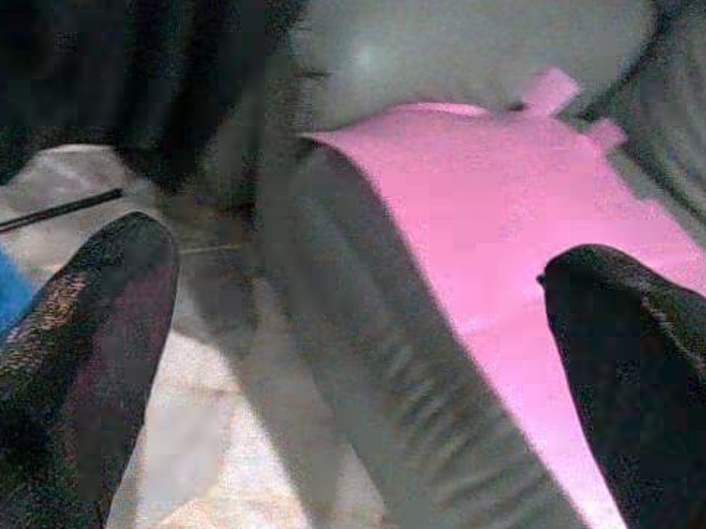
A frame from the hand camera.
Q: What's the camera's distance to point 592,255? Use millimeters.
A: 94 millimeters
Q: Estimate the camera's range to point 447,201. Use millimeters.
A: 584 millimeters
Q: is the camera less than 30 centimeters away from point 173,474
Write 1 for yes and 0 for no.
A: 0
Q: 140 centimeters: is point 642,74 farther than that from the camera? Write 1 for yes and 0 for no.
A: 0
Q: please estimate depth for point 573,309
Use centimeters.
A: 9.6 centimeters
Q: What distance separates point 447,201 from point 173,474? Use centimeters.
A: 50.7 centimeters
